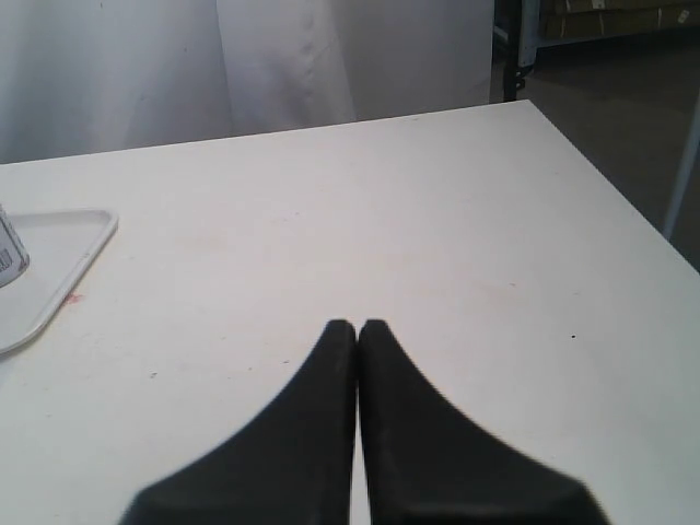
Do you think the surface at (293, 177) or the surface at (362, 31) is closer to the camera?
The surface at (293, 177)
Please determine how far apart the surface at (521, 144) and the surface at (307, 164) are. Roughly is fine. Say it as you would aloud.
Two hundred thirty-eight millimetres
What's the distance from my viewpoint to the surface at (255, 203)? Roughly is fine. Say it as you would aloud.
Five hundred forty-four millimetres
